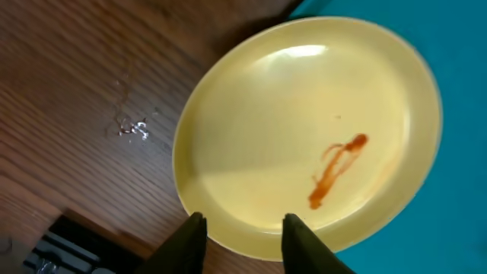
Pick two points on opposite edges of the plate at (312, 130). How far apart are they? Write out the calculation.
Real size ≈ 19.1 cm
Opposite edges: (173, 159), (442, 116)
Size in pixels = sqrt((442 - 173)^2 + (159 - 116)^2) = 272 px
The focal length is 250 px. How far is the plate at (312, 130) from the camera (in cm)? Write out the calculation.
Depth = focal length * real size / size in pixels = 250 * 19.1 / 272 = 17.6 cm
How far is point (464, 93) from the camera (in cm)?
18.7
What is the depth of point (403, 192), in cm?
19.5
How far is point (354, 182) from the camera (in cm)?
20.1
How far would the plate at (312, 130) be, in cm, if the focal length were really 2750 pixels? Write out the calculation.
Depth = focal length * real size / size in pixels = 2750 * 19.1 / 272 = 193.1 cm
